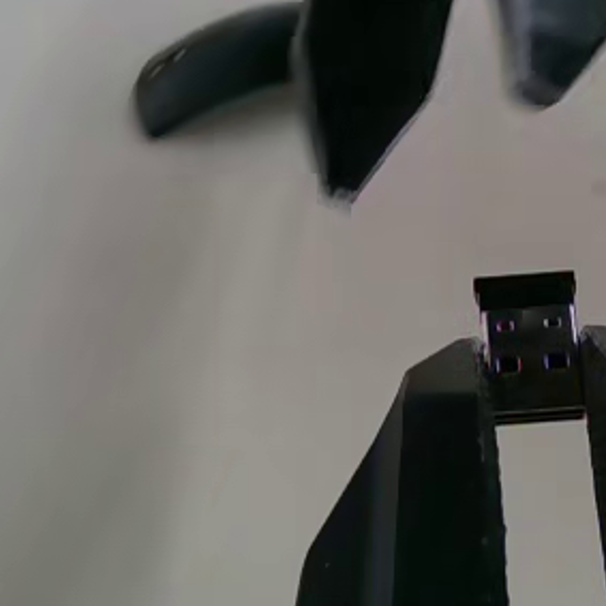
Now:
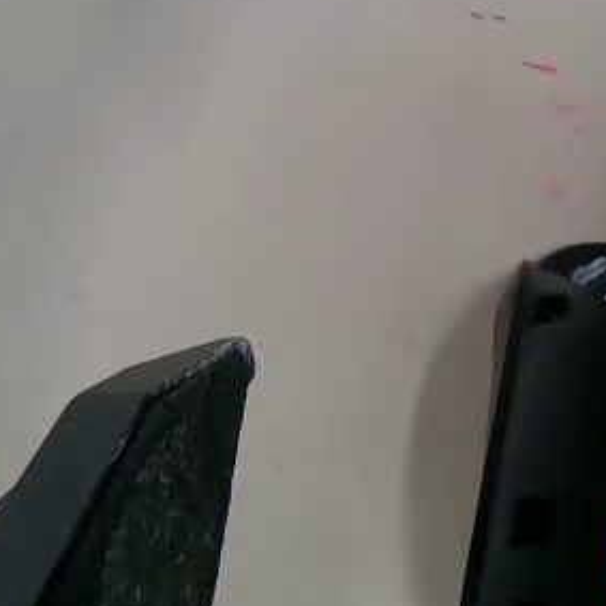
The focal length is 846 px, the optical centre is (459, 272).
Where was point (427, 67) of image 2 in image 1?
[574, 254]
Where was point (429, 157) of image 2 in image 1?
hidden
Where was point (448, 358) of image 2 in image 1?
out of view
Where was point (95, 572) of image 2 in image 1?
on the gripper
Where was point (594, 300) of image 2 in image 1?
out of view
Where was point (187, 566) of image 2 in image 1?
on the gripper
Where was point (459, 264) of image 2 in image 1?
out of view
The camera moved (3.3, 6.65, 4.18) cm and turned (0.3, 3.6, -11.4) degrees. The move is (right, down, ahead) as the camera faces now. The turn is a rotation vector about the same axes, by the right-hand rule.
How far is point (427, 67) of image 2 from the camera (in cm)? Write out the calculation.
Same point in image 1: (574, 254)
Lens distortion: small
Corrected for the turn = (574, 254) rotated by (-0.3, -3.6, 11.4) degrees = (521, 276)
Parallax in y = 276 - 67 = 209 px
Pixels from centre = 276 - 272 = 4 px
Depth = (focal length · move down - pixels from centre · move ahead) / parallax = (846 · 6.65 - 4 · 4.18) / 209 = (5625.9 - 16.72) / 209 = 5609.18 / 209 = 26.8 cm
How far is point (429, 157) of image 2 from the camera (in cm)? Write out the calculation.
Same point in image 1: hidden, so can't triangulate
Estimated depth ≈ 24.4 cm
